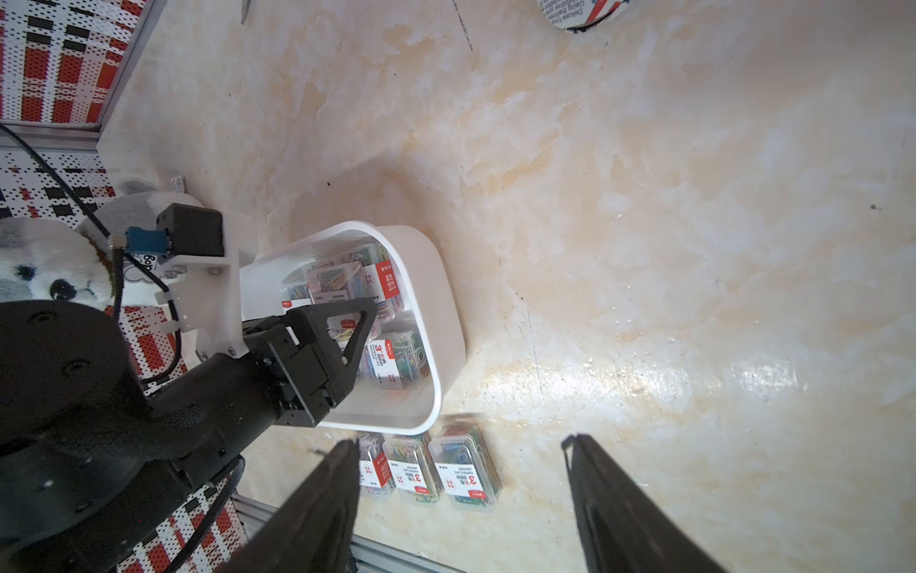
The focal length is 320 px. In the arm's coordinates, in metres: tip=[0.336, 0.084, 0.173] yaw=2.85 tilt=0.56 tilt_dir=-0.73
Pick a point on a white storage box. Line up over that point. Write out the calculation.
White storage box: pixel (405, 410)
Where the gripper would land: (574, 308)
Error right in the picture ≈ -0.127 m
Error up in the picture ≈ -0.098 m
Picture right, in the arm's axes = (cos(yaw), sin(yaw)) = (cos(2.85), sin(2.85)) = (-0.958, 0.287)
Picture up, in the arm's axes = (-sin(yaw), cos(yaw)) = (-0.287, -0.958)
Move = error right × picture right + error up × picture up = -0.127 × (-0.958, 0.287) + (-0.098) × (-0.287, -0.958) = (0.150, 0.057) m
Goal = tip + move = (0.336, 0.084) + (0.150, 0.057) = (0.486, 0.141) m
Distance to move = √(0.150² + 0.057²) = 0.160 m
Lined up before moving (within 0.02 m)? 0.160 ≥ 0.02, so no
